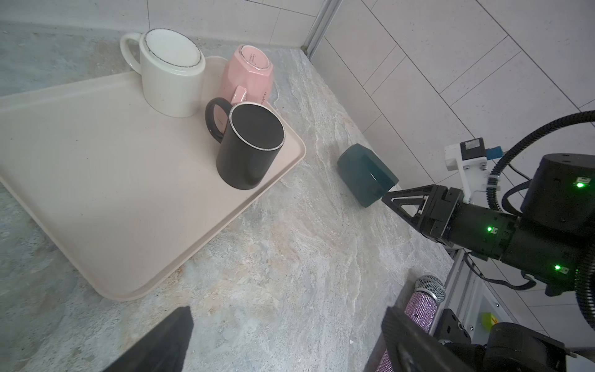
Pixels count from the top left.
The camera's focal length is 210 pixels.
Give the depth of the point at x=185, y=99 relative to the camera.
approx. 31.5cm
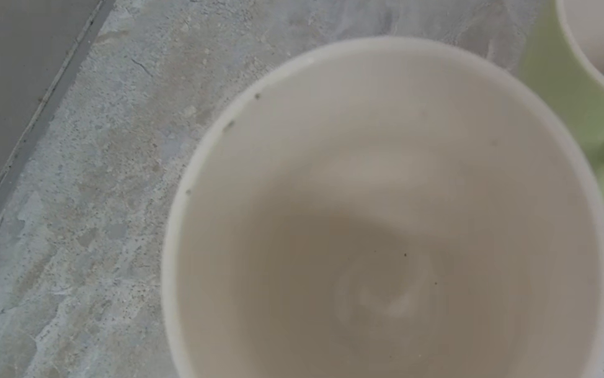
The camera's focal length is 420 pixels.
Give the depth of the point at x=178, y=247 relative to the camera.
approx. 7.7cm
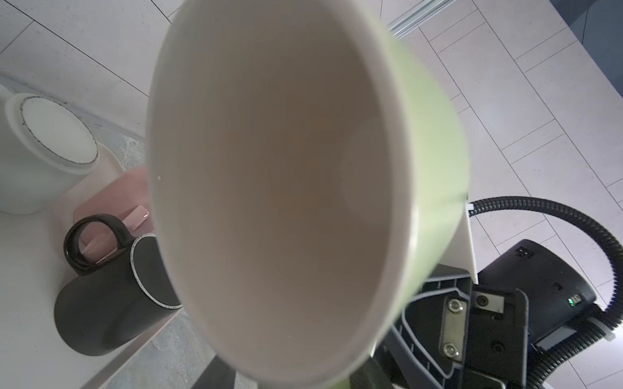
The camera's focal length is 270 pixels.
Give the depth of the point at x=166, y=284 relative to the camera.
approx. 25.4cm
